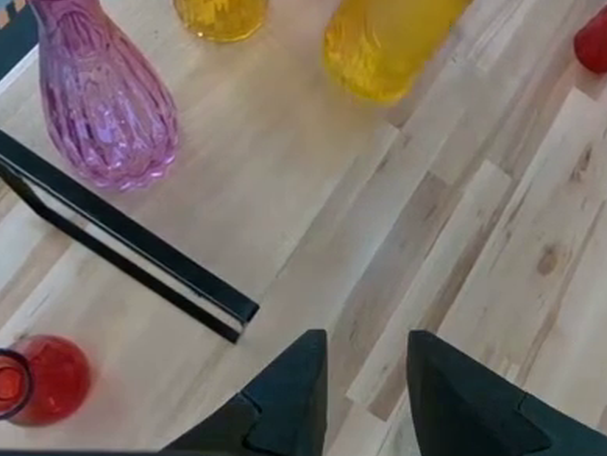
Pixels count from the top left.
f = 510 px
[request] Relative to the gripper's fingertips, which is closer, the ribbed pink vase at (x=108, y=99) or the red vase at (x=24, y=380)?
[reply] ribbed pink vase
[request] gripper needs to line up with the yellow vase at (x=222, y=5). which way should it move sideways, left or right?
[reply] left
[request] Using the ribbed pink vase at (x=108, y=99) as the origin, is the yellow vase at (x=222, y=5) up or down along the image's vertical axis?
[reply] up
